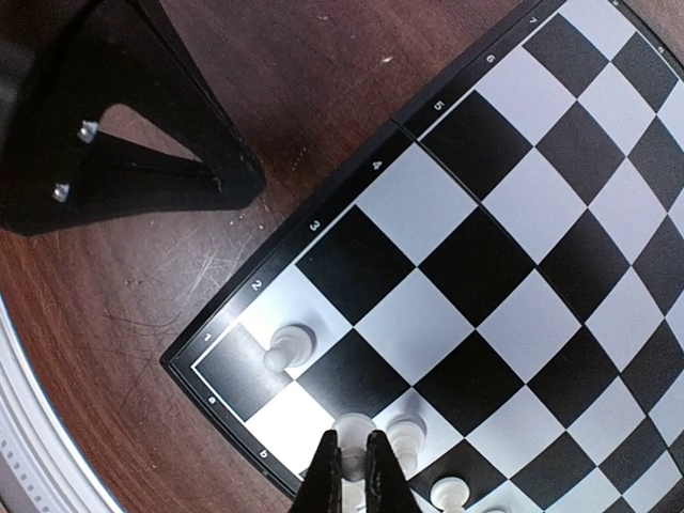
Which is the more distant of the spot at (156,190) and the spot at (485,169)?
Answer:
spot at (485,169)
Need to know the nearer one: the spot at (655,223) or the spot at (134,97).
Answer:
spot at (134,97)
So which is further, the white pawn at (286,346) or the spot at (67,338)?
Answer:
spot at (67,338)
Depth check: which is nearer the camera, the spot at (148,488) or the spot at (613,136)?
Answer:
spot at (613,136)
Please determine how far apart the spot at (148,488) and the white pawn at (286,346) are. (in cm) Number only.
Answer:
15.2
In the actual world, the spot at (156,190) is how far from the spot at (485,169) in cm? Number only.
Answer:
11.1
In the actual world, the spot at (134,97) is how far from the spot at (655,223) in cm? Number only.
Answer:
18.3
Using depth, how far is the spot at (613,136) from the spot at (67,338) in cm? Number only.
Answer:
29.9
